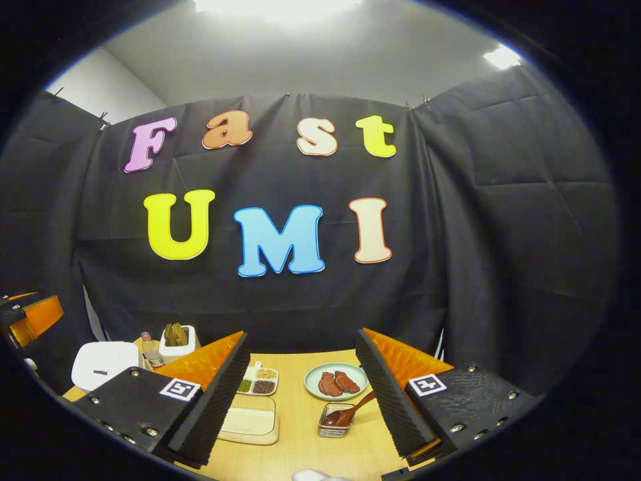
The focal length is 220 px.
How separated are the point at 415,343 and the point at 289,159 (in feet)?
3.585

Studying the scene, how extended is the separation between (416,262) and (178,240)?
1.030 m

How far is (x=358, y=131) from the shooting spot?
2.988 feet

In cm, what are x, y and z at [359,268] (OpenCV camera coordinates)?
(16.3, 12.9, 87.7)

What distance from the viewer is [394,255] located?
906 mm

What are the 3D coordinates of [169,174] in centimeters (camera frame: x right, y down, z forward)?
(-63.6, -32.8, 71.2)

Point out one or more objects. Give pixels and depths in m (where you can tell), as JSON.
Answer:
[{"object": "small bottle", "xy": [151, 353], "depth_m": 0.406}, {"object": "small clear chopstick holder", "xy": [336, 425]}, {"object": "rice cooker", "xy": [105, 363]}]

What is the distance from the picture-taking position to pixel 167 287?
0.712 metres

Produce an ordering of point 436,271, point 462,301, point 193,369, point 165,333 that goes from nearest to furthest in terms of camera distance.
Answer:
point 193,369 < point 165,333 < point 462,301 < point 436,271

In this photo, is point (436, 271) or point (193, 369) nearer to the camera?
point (193, 369)

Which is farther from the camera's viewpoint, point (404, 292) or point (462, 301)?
point (404, 292)

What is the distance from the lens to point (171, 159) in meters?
0.713

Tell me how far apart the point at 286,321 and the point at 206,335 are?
1.180 ft

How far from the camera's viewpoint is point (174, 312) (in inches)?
28.07

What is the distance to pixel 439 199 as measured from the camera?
35.57 inches

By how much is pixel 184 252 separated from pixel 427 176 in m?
1.167

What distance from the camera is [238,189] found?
78.6 centimetres

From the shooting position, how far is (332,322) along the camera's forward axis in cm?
85.6
